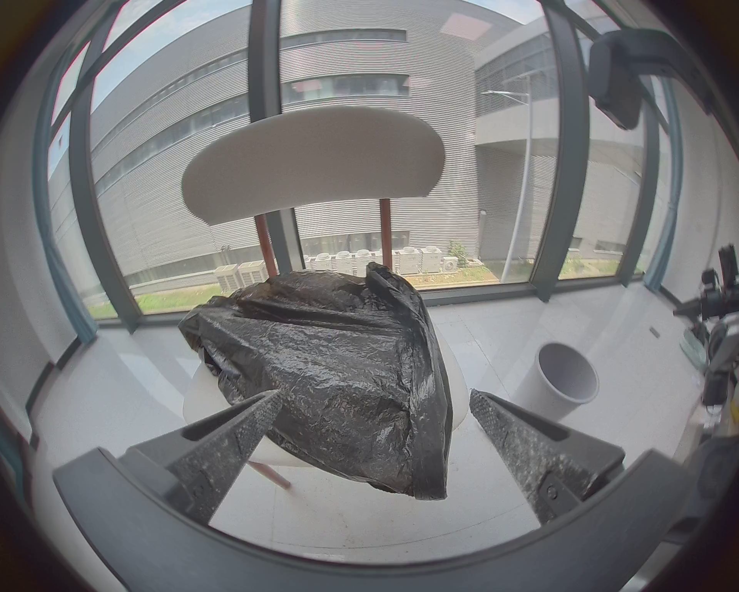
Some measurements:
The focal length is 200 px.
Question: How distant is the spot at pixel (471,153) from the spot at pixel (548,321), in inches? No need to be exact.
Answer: 37 inches

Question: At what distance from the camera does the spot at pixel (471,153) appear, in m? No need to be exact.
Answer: 0.72 meters

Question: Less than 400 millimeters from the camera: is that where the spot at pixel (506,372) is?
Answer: no

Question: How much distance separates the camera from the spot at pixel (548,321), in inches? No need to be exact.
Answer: 33 inches

